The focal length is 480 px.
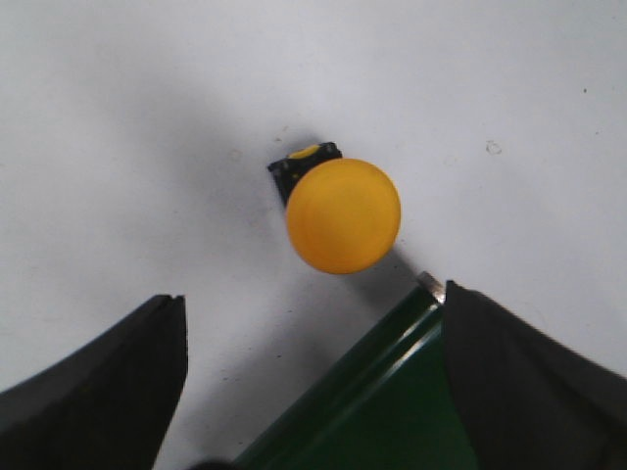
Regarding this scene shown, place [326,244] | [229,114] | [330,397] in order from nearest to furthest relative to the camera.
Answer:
[326,244]
[330,397]
[229,114]

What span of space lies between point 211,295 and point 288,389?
0.211 ft

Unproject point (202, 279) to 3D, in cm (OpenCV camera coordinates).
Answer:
(-5.3, 3.1, 22.7)

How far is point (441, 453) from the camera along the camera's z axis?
189 millimetres

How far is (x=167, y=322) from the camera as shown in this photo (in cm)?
11.1

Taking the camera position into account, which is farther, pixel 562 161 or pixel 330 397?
pixel 562 161

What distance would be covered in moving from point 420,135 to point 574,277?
12.4 centimetres

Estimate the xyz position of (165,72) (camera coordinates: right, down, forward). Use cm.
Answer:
(-6.4, -6.0, 20.8)

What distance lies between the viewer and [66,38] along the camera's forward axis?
0.649 feet

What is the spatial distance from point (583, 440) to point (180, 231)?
18.2cm

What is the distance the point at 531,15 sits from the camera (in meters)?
0.237

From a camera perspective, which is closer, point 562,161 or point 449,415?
point 449,415

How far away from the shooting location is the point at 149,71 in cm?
20.6

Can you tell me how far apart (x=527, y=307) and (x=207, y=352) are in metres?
0.174

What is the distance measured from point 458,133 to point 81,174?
0.579 ft

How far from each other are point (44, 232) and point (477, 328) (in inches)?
7.24

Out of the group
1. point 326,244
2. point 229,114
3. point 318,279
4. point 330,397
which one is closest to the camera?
point 326,244

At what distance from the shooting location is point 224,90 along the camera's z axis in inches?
8.41

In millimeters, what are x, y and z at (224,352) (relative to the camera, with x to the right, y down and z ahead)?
(-44, 68, 235)

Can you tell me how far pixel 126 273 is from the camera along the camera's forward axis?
0.219m

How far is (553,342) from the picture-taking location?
0.297ft

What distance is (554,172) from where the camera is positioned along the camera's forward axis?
0.256m

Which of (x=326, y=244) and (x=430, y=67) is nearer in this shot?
(x=326, y=244)
